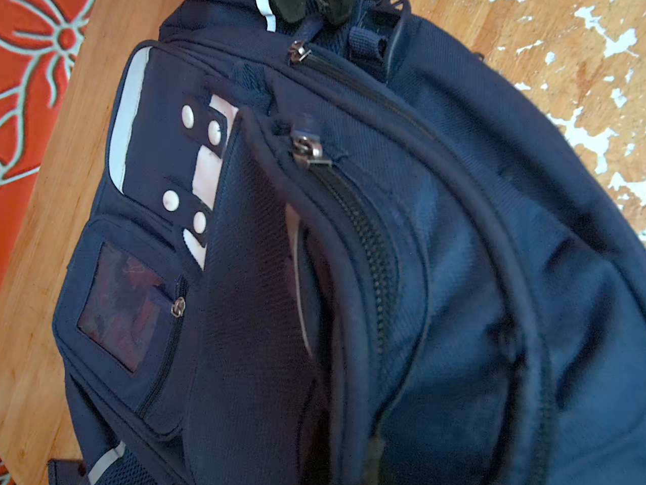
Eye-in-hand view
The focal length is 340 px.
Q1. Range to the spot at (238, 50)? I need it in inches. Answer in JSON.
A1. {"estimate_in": 8.3}

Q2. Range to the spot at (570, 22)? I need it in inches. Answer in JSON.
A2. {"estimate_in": 7.7}

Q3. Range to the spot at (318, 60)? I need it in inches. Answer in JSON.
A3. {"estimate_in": 6.5}

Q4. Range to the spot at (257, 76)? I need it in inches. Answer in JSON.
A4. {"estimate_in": 7.5}

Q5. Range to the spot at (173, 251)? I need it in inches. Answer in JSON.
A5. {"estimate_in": 10.6}

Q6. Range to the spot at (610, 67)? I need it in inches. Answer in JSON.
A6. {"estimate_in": 7.3}

